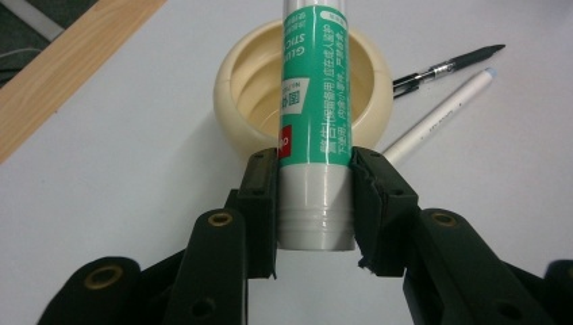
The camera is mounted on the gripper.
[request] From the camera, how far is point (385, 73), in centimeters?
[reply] 15.8 cm
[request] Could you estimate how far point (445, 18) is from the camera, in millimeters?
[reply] 287 mm
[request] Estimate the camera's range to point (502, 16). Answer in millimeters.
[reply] 283 mm
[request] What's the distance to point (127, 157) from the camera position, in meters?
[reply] 0.258 m
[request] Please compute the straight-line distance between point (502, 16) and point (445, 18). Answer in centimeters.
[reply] 5.4 cm
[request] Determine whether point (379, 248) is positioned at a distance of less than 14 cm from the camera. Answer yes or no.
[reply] yes
